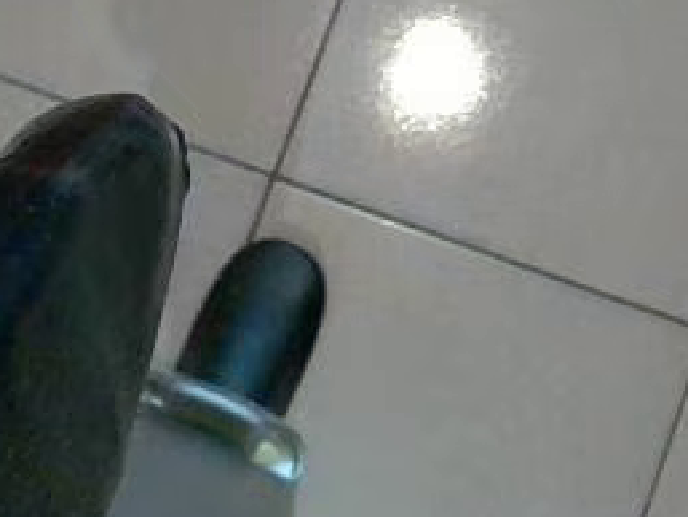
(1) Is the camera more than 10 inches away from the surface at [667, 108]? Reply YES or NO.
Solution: YES
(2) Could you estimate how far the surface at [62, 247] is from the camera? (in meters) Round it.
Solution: 0.07 meters
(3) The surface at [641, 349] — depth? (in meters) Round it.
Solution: 0.68 meters
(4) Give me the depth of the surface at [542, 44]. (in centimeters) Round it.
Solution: 65 centimeters
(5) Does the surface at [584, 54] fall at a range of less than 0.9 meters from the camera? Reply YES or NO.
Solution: YES
